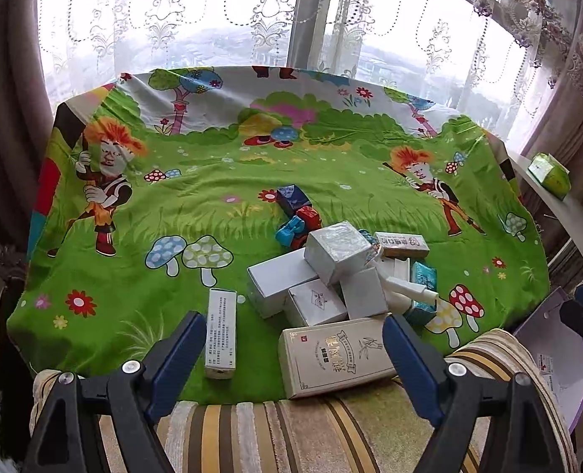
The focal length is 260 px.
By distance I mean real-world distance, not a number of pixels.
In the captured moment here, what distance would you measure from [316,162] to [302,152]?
1.60 inches

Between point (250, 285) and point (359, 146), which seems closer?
point (250, 285)

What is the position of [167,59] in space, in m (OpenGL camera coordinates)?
(-0.300, 0.432, -0.465)

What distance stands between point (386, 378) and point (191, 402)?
6.43 inches

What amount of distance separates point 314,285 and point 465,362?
6.63 inches

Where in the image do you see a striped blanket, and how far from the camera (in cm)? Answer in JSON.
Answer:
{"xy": [298, 436], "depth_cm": 12.6}

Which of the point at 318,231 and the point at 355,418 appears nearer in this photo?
the point at 355,418

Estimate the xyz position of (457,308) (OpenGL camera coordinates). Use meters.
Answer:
(0.215, -0.092, -0.276)

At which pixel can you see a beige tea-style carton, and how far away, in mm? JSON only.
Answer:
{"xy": [336, 357], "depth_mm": 174}

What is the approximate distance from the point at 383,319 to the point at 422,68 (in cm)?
73.9

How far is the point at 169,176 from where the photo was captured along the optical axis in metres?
0.387

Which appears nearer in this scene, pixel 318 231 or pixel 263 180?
pixel 318 231

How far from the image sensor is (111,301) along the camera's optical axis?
0.690 feet

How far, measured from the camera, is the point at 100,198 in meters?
0.303

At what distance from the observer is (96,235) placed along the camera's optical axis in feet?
0.819

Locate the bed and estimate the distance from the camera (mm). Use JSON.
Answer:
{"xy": [172, 214], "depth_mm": 322}

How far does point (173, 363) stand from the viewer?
0.075m

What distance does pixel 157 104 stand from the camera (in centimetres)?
43.3

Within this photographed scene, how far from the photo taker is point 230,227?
320 millimetres

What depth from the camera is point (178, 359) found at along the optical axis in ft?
0.261

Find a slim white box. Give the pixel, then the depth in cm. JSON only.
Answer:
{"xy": [221, 338], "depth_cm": 18.9}
